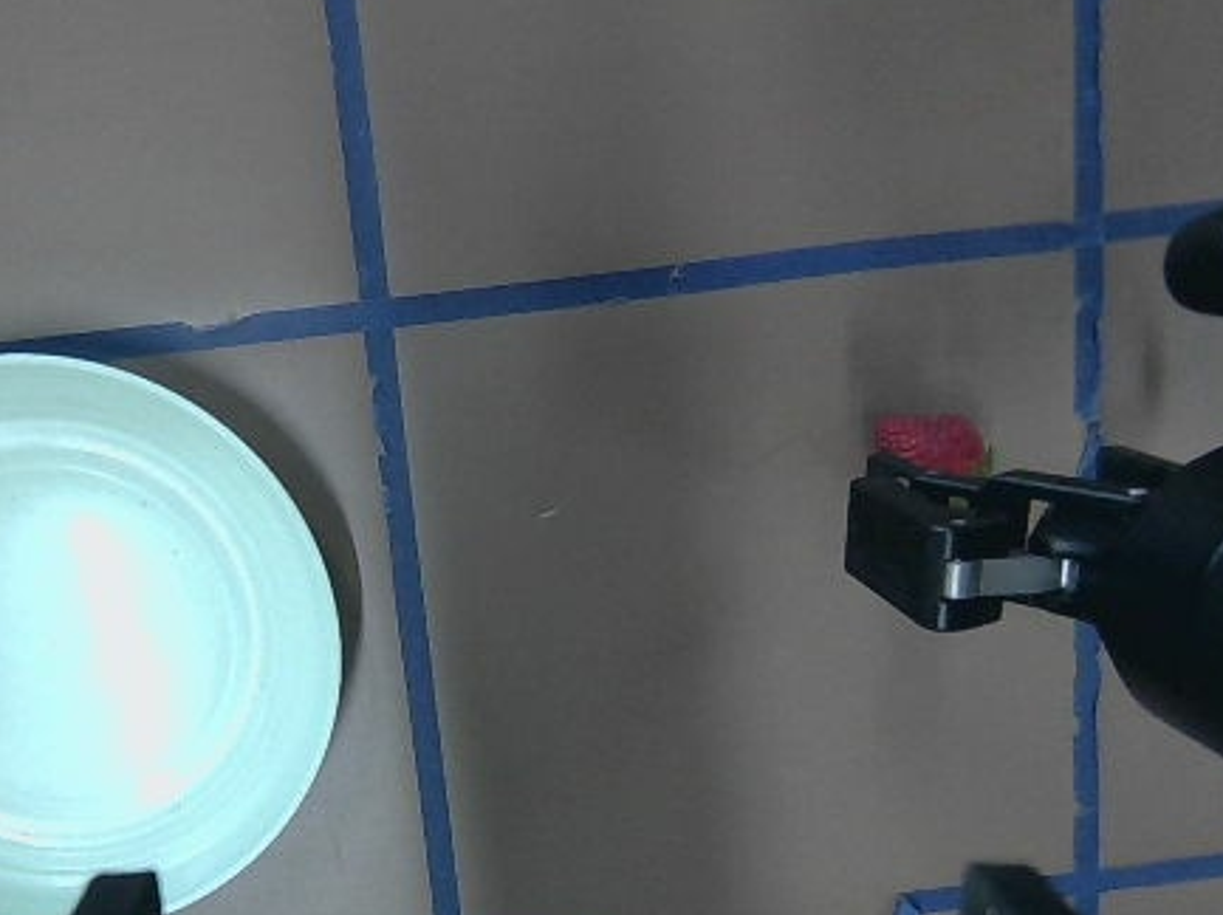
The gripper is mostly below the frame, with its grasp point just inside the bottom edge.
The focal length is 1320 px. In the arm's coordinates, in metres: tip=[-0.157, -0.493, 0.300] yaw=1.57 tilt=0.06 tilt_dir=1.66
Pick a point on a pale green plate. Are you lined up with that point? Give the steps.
Pale green plate: at (35, 631)
Where the gripper would land: (468, 521)
Offset right in the image ≈ -0.149 m
Offset up in the image ≈ -0.033 m
Image right, in the arm's axes = (cos(yaw), sin(yaw)) = (cos(1.57), sin(1.57)) = (0.001, 1.000)
Image up, in the arm's axes = (-sin(yaw), cos(yaw)) = (-1.000, 0.001)
Move = offset right × image right + offset up × image up = -0.149 × (0.001, 1.000) + (-0.033) × (-1.000, 0.001) = (0.033, -0.149) m
Target = tip + move = (-0.157, -0.493) + (0.033, -0.149) = (-0.124, -0.642) m
Length of the move = √(0.033² + (-0.149)²) = 0.153 m
Lined up (within 0.02 m)? 0.153 ≥ 0.02, so no
